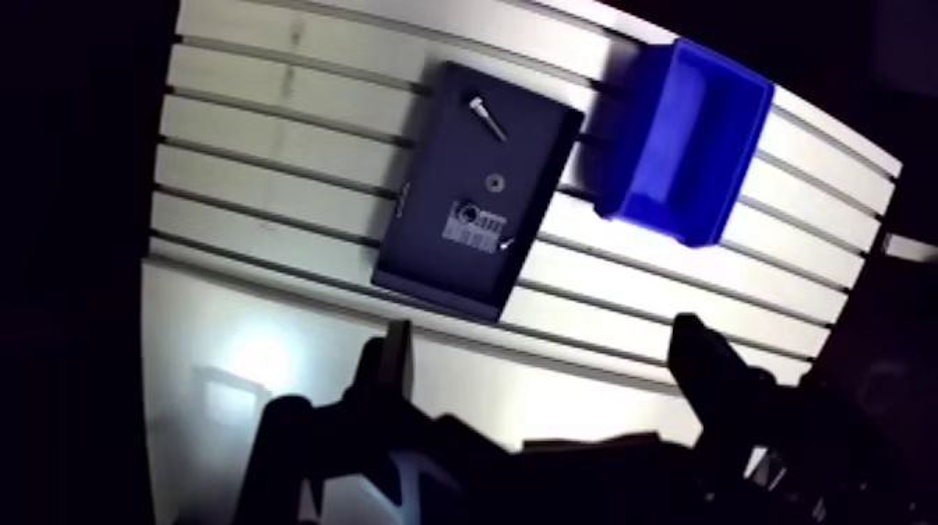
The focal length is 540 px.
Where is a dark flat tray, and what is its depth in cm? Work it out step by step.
Pixel: (437, 265)
Edge pixels: (433, 304), (511, 84)
Size in pixels = √((511 - 433)² + (304 - 84)²) = 233 px
Physical size ≈ 20.9 cm
Distance from the camera = focal length × physical size / size in pixels = 540 × 20.9 / 233 = 48.4 cm
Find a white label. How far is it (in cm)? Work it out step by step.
Pixel: (465, 228)
Edge pixels: (447, 218), (499, 236)
Size in pixels = √((499 - 447)² + (236 - 218)²) = 55 px
Physical size ≈ 5.0 cm
Distance from the camera = focal length × physical size / size in pixels = 540 × 5.0 / 55 = 49.1 cm
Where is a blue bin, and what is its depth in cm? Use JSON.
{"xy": [681, 138], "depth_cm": 46.2}
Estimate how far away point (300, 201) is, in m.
0.486
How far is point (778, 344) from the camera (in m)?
0.551
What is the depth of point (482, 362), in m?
0.541
